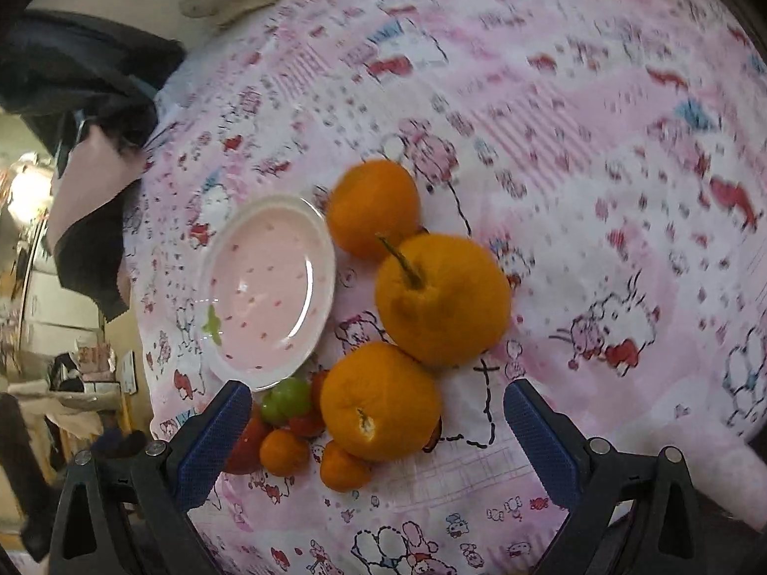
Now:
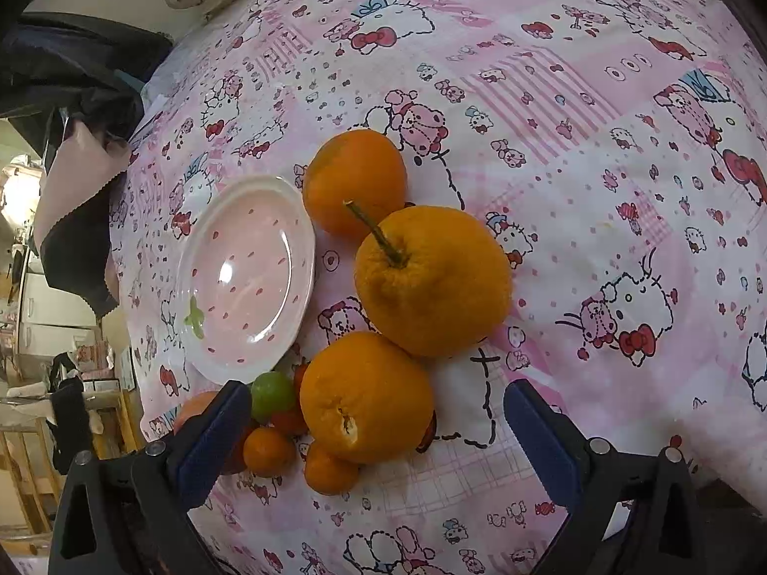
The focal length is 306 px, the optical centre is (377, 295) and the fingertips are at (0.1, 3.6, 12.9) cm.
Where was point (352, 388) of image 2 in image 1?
[370, 393]
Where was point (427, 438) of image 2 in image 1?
[433, 439]
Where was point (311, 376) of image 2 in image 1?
[334, 382]
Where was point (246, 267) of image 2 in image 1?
[266, 280]
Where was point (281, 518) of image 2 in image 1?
[291, 516]
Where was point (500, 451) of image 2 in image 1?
[499, 450]
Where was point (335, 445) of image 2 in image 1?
[352, 443]
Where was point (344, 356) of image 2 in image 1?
[364, 364]
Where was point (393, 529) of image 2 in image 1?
[400, 525]
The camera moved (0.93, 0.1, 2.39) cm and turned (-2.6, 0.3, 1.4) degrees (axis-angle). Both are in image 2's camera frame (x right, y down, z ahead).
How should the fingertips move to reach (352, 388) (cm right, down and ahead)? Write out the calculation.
Same point in image 1: (370, 393)
Lens distortion: small
Corrected for the turn = (370, 393) rotated by (2.6, -0.3, -1.4) degrees = (371, 378)
Disparity in x = 371 - 352 = 19 px
Pixels from centre = 371 - 377 = -6 px
Depth = (focal length * move right - pixels from centre * move ahead) / disparity = (306 * 0.93 - (-6) * 2.39) / 19 = (284.58 - (-14.34)) / 19 = 298.92 / 19 = 15.7 cm
Right of the camera: about -1.4 cm
Down from the camera: about 5.0 cm
Offset = (right, down, depth) - fingertips = (-1.4, 5.0, 15.7) - (0.1, 3.6, 12.9) = (-1.5, 1.4, 2.8) cm
Between the fingers? no
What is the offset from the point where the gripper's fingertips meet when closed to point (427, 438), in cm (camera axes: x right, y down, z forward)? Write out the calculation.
Same point in image 1: (433, 439)
Lens distortion: too large to triangulate
Estimated depth: about 18.0 cm
Right of the camera: about 3.2 cm
Down from the camera: about 9.2 cm
Offset = (right, down, depth) - fingertips = (3.2, 9.2, 18.0) - (0.1, 3.6, 12.9) = (3.1, 5.6, 5.1) cm
Between the fingers? no
